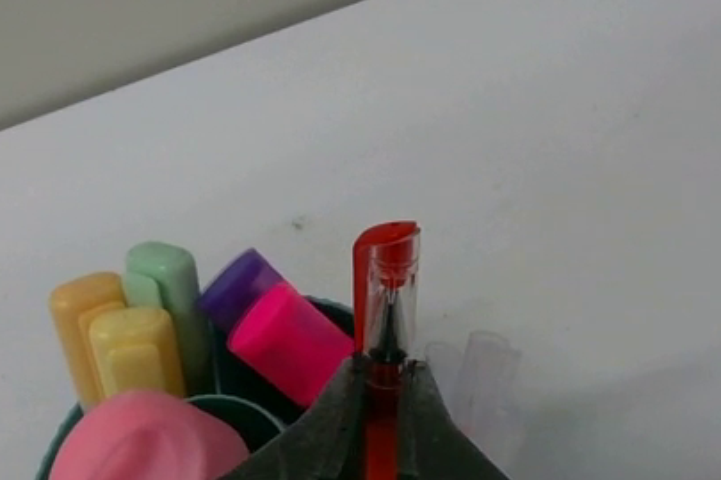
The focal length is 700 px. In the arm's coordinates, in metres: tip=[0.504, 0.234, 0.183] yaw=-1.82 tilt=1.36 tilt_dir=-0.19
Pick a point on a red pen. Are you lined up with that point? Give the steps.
Red pen: at (387, 249)
Where the gripper would land, going straight down: (385, 379)
Offset right in the image: about 0.008 m
Offset up in the image: about 0.016 m
Image right, in the arm's axes = (cos(yaw), sin(yaw)) = (cos(-1.82), sin(-1.82)) = (-0.247, -0.969)
Image up, in the arm's axes = (-sin(yaw), cos(yaw)) = (0.969, -0.247)
Move = offset right * image right + offset up * image up = 0.008 * (-0.247, -0.969) + 0.016 * (0.969, -0.247) = (0.014, -0.012) m
Target = tip + move = (0.504, 0.234) + (0.014, -0.012) = (0.518, 0.222) m
Distance to move = sqrt(0.014^2 + (-0.012)^2) = 0.018 m
Lined up (within 0.02 m)? 0.018 < 0.02, so yes
